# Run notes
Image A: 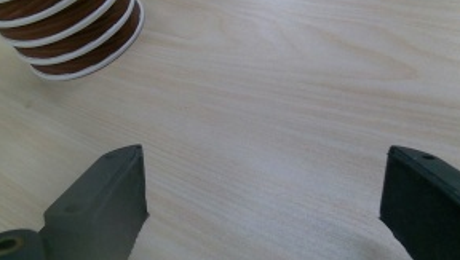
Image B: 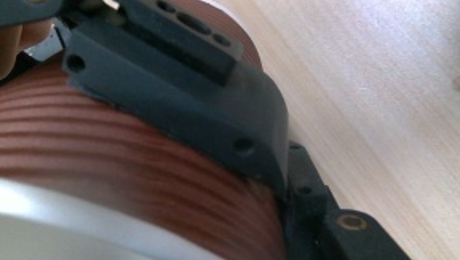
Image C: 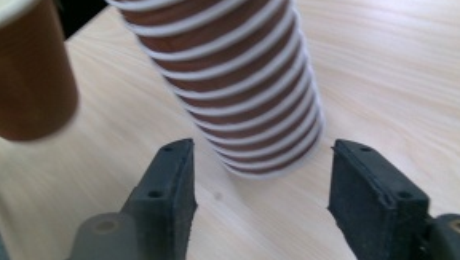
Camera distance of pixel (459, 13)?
277 millimeters
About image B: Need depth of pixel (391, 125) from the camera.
148 millimeters
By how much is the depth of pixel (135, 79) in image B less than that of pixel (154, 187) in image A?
101 millimeters
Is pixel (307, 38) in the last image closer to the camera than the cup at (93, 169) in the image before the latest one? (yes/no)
no
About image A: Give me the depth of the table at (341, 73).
175 millimeters
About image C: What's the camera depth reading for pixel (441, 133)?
220 millimeters
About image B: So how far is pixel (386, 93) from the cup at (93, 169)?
134 millimeters
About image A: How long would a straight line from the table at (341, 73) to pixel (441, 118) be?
50 millimeters
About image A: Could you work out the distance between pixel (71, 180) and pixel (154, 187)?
48 millimeters
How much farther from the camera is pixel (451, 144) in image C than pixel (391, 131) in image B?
65 millimeters
